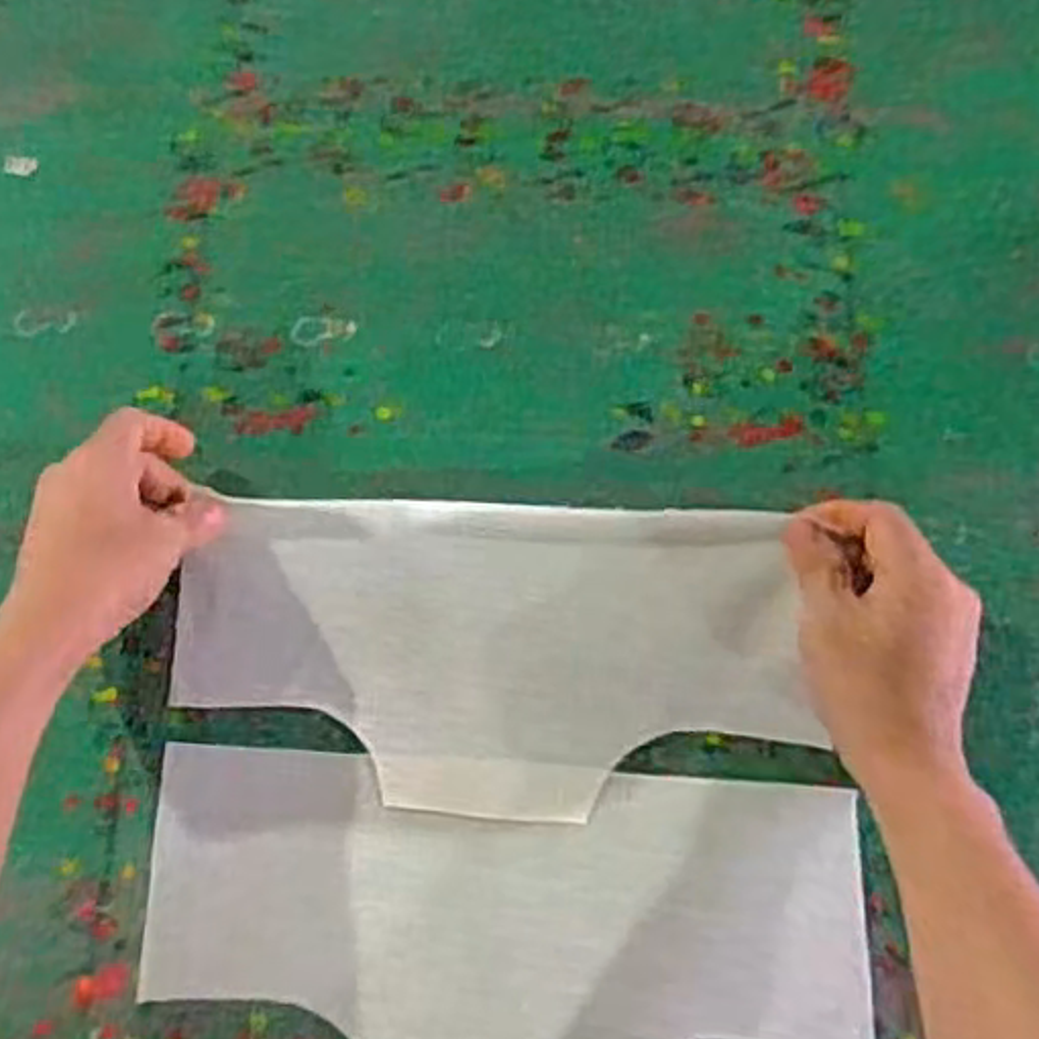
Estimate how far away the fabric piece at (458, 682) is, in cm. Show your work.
Edge pixels: (173, 653), (799, 674)
Actual span ≈ 29.4 cm
Apparent span = √((799 − 173)² + (674 − 653)²) = 626 px
Focal length ≈ 1200 px
Distance from the camera = focal length × actual span ÷ apparent span = 1200 × 29.4 ÷ 626 = 56.4 cm
